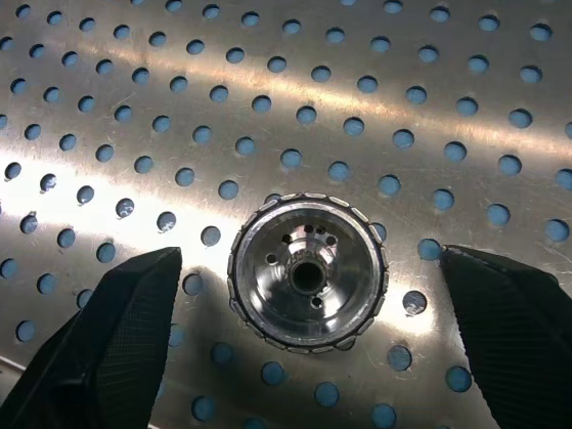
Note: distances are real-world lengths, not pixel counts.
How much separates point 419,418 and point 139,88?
142mm

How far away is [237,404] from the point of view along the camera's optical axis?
0.115 meters

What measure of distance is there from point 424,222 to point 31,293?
129 millimetres

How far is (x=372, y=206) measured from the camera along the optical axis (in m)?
0.128

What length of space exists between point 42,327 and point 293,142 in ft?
0.336

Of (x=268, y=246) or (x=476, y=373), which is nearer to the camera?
(x=476, y=373)

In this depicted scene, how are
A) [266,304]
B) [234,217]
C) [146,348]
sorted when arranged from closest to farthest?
[146,348] < [266,304] < [234,217]

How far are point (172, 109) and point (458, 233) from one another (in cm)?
10.5

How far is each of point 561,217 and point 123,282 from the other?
12.4 cm

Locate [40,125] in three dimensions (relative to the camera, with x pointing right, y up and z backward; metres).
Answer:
(-0.093, 0.034, -0.147)

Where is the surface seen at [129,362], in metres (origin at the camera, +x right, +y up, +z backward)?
(-0.027, -0.026, -0.069)

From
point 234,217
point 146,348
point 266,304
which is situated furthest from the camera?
point 234,217

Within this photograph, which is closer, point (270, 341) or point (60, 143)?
point (270, 341)

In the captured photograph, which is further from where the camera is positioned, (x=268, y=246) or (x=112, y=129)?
(x=112, y=129)

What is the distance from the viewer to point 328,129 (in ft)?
0.450

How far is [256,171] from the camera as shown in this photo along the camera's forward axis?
0.135 meters

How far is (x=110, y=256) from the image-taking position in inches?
5.18

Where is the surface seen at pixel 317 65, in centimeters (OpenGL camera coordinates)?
(1.1, 5.3, -14.5)

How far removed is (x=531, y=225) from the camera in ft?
0.406

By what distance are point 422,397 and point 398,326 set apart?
0.065 feet

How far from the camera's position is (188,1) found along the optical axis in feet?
0.517

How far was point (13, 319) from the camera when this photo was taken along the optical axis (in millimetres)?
128

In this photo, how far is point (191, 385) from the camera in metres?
0.117
